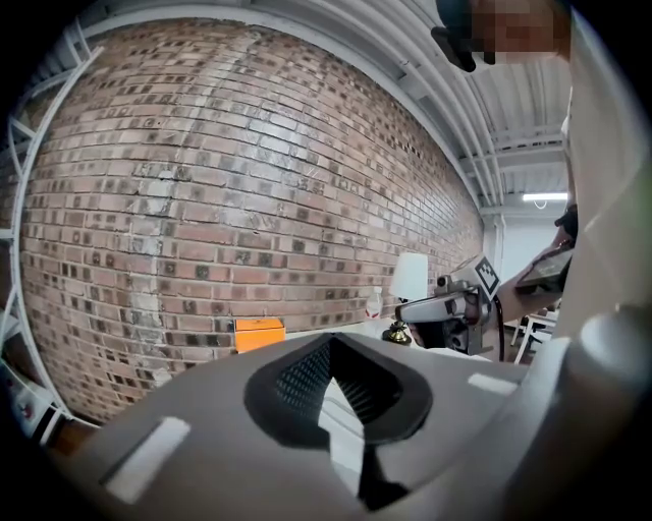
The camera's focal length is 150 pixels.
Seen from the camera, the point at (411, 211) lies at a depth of 36.5 inches.
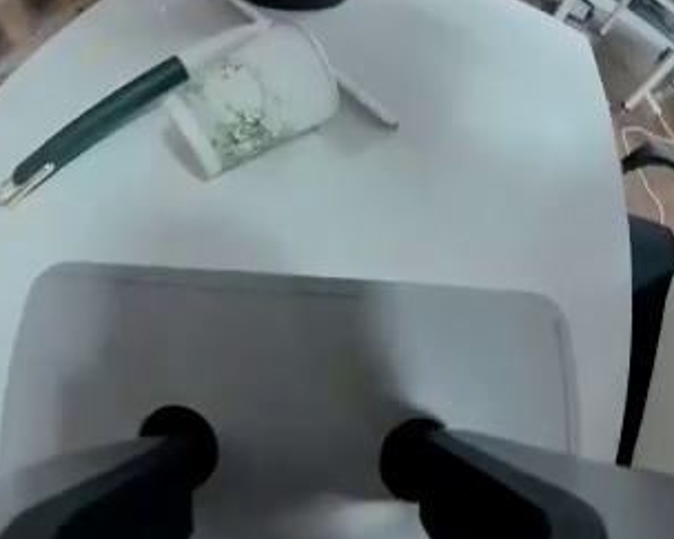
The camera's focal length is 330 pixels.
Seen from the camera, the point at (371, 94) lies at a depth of 9.9 inches.
